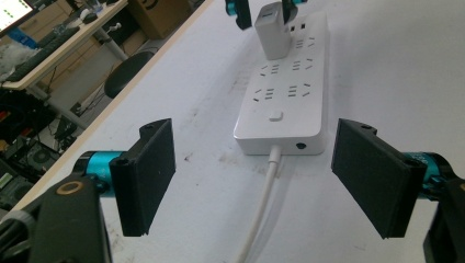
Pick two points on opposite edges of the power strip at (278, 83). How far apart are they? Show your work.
True size: about 8.8 cm
Edge pixels: (249, 83), (326, 84)
Size in the image = sqrt((326 - 249)^2 + (84 - 83)^2) = 77 px
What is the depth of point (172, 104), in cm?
38.3
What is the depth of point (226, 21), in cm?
50.1
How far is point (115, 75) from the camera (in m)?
1.20
